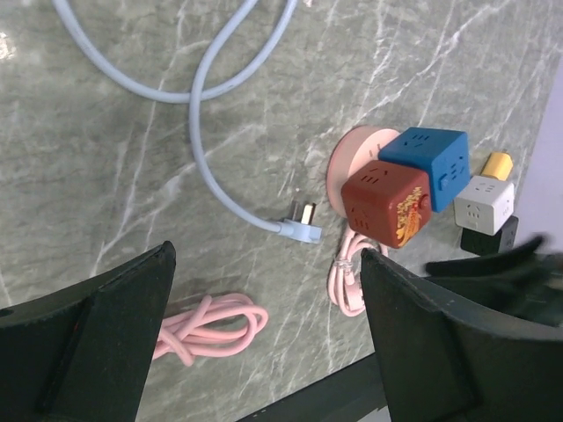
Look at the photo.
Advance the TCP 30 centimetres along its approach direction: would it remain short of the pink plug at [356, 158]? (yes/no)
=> no
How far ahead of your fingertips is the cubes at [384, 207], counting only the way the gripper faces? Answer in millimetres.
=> 103 millimetres
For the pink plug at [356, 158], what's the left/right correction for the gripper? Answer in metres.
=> right by 0.075 metres
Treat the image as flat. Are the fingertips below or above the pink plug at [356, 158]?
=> below
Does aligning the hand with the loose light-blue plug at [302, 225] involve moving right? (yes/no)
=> yes
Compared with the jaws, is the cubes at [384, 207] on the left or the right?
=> right
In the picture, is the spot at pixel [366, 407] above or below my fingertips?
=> below
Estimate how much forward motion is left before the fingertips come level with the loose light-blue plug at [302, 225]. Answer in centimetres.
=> 10.5 centimetres
